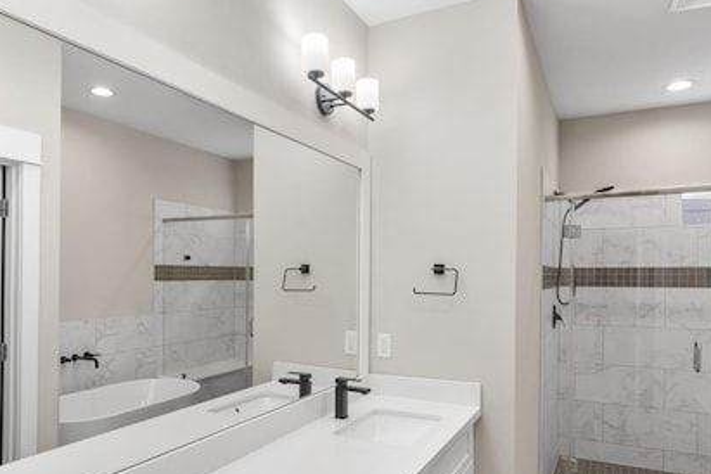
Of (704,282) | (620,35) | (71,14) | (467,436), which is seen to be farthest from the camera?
(704,282)

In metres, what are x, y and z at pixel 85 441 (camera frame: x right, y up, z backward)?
(-0.63, -0.48, -1.18)

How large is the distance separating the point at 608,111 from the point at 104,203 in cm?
386

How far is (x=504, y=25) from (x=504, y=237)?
918 millimetres

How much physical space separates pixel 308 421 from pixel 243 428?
0.44 meters

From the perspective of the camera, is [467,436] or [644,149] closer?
[467,436]

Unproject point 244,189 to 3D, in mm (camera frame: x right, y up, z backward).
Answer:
(-362, 148, -1741)

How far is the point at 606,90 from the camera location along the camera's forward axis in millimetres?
3700

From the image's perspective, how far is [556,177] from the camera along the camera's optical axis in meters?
4.07

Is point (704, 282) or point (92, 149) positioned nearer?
point (92, 149)

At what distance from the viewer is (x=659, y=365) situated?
3650 millimetres

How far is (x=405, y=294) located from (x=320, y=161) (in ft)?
2.44

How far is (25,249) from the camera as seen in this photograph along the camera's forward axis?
3.55 ft

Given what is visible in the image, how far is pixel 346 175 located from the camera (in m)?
2.46

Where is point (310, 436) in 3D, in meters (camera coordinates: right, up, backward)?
(-0.16, -0.72, -1.85)

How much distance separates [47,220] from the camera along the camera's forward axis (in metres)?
1.13

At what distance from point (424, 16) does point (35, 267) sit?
2075 mm

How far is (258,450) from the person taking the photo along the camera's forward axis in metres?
1.69

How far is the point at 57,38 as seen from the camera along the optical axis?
1178 mm

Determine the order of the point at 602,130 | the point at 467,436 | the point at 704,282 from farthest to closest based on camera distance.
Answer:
the point at 602,130, the point at 704,282, the point at 467,436

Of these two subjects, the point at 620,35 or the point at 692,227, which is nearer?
the point at 620,35

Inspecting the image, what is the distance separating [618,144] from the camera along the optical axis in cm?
416

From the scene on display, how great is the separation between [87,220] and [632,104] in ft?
12.7
